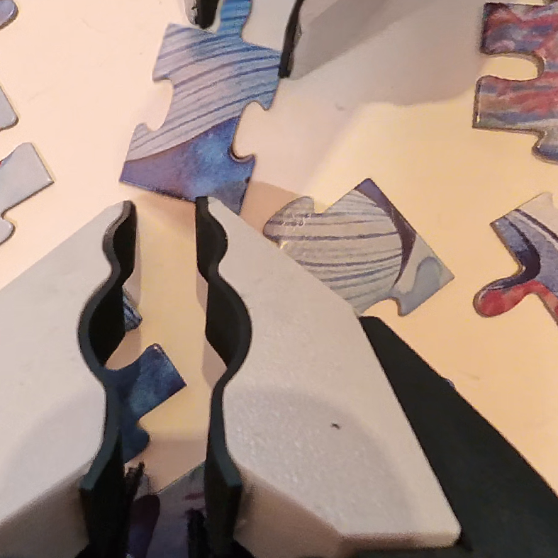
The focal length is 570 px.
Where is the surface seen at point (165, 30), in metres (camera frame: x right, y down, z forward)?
(-0.033, -0.070, 0.155)

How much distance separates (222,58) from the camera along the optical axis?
15.7cm

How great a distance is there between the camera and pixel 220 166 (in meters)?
0.154

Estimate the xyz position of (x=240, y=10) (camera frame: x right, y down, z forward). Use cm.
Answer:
(-1.2, -7.5, 15.8)

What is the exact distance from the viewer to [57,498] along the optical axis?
63 millimetres

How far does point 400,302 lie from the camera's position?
0.157 meters

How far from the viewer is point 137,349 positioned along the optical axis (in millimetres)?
147

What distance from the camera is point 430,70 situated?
164 mm

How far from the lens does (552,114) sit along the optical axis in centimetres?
16.6

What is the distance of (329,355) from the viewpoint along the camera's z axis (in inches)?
3.55

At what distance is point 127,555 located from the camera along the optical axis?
0.466 ft

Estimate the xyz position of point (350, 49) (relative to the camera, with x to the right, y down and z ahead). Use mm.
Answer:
(17, -63, 161)
